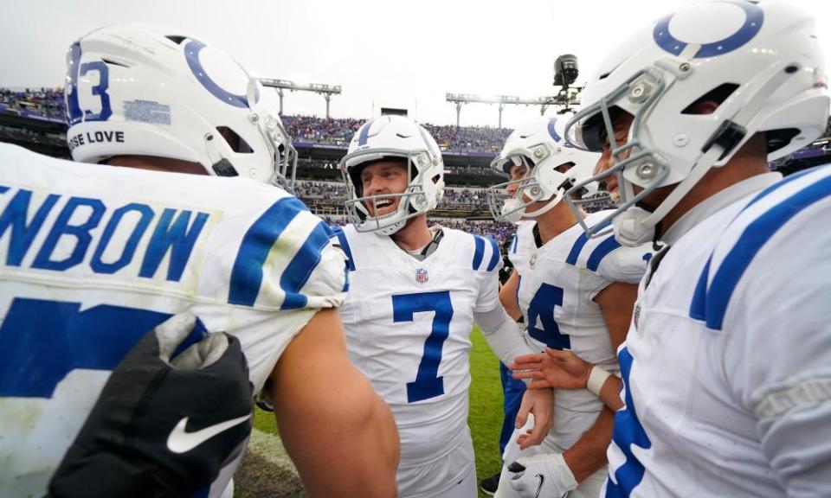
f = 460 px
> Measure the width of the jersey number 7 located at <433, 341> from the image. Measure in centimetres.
approx. 12.3 cm
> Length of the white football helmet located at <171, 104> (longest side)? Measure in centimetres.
approx. 35.6 cm
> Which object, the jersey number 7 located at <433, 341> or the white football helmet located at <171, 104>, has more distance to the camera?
the jersey number 7
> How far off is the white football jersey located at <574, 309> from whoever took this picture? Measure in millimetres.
approx. 993 mm
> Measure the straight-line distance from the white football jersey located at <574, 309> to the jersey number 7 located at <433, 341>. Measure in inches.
approx. 12.4 in
